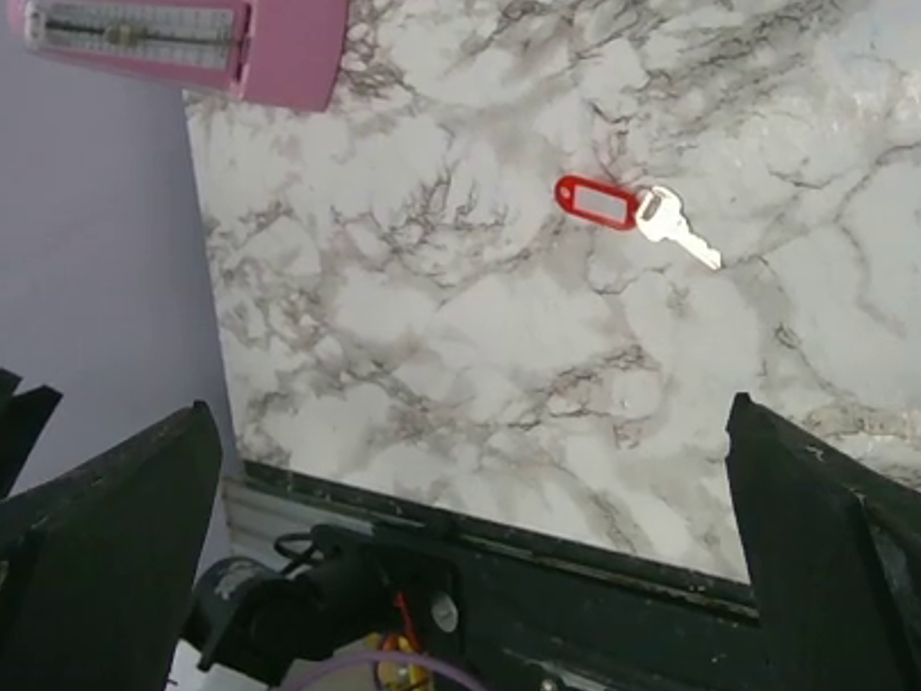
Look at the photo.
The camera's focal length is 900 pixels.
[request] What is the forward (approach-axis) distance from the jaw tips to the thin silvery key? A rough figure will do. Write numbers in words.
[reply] nine inches
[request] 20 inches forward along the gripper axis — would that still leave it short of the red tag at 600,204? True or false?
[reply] false
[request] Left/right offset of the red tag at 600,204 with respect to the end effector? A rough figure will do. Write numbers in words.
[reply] right: two inches
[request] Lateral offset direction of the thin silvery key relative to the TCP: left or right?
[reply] right
